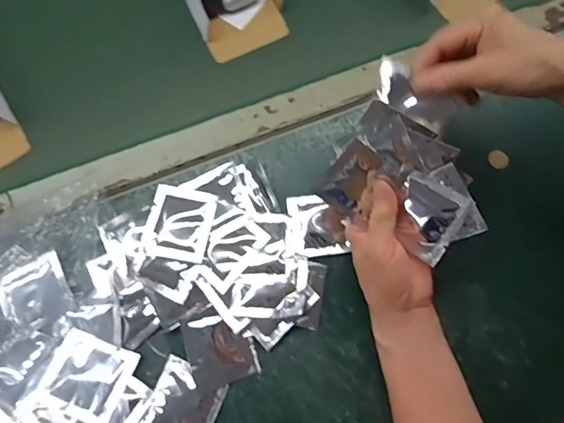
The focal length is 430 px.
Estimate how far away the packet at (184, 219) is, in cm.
43.5
